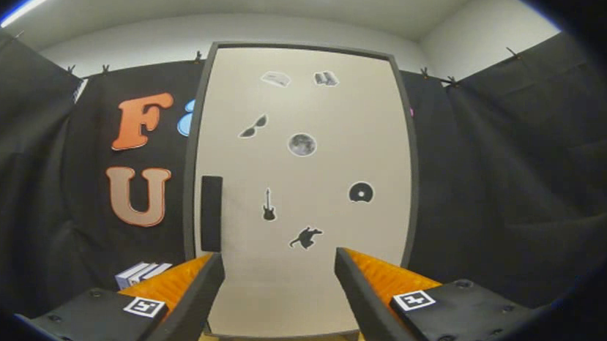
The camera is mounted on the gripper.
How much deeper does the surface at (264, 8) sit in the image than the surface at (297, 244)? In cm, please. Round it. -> 128cm
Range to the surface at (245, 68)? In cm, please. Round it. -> 40cm
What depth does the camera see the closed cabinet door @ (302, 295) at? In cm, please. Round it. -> 37cm
